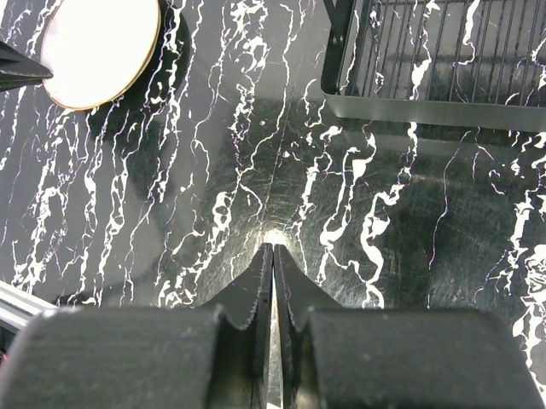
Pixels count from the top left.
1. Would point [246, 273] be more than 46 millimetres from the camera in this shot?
Yep.
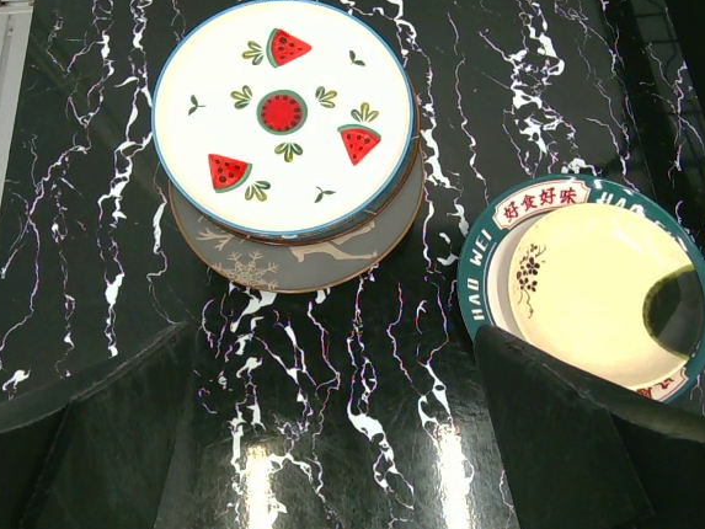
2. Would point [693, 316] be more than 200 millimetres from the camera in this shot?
Yep.
